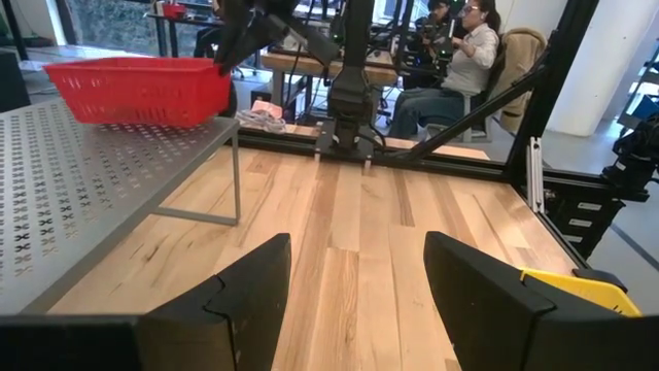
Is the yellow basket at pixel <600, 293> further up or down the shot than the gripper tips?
In the shot, the yellow basket at pixel <600, 293> appears further down.
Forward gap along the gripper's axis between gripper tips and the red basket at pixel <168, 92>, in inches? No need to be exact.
Looks like 9 in.
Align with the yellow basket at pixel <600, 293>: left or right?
For the yellow basket at pixel <600, 293>, it's right.
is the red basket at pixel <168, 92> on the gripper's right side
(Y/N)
N
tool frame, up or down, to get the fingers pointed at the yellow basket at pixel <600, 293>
It's down in the gripper's frame.
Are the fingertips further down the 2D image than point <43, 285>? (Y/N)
N.
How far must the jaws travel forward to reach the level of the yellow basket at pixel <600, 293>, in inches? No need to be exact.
Around 8 in forward.
